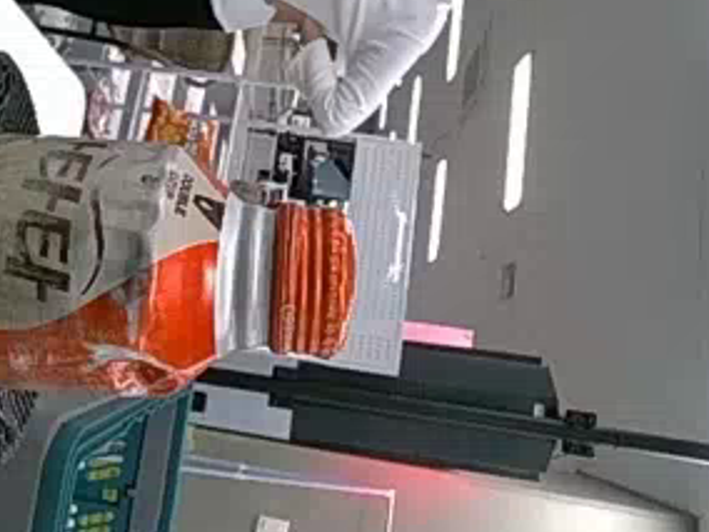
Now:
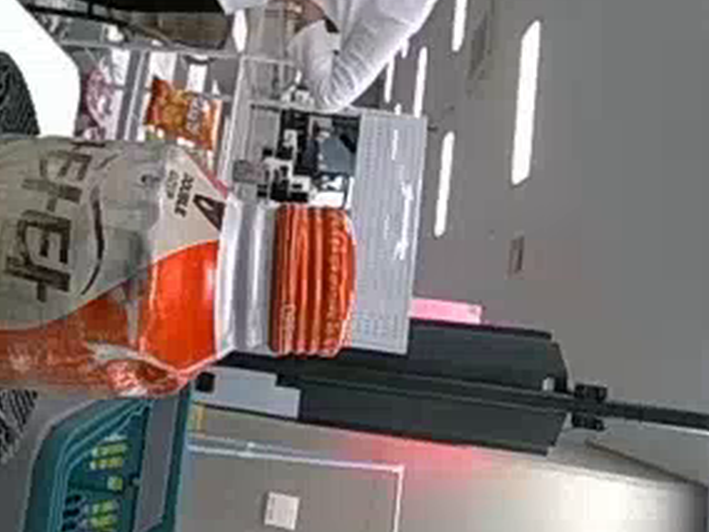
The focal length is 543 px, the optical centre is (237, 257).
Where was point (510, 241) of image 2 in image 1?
[501, 266]
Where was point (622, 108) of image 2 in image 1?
[611, 140]
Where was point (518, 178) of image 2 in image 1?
[509, 206]
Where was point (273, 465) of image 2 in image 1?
[264, 488]
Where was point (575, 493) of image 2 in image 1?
[568, 521]
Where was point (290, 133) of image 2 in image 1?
[286, 157]
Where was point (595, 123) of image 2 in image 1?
[585, 154]
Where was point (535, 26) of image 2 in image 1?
[527, 58]
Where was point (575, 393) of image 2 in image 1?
[565, 419]
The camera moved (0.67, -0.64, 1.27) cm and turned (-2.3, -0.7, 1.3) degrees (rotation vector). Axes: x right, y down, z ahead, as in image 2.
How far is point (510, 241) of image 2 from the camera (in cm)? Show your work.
Same point in image 1: (501, 266)
Lens distortion: small
With the camera's turn undone = (501, 266) rotated by (2.3, 0.7, -1.3) degrees = (509, 238)
Disparity in y = 238 − 241 = -3 px, too small to triangulate
Estimated depth ≈ 421.5 cm
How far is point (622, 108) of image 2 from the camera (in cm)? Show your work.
Same point in image 1: (611, 140)
Lens distortion: small
With the camera's turn undone = (611, 140) rotated by (2.3, 0.7, -1.3) degrees = (622, 107)
Disparity in y = 107 − 108 = -1 px, too small to triangulate
Estimated depth ≈ 299.0 cm
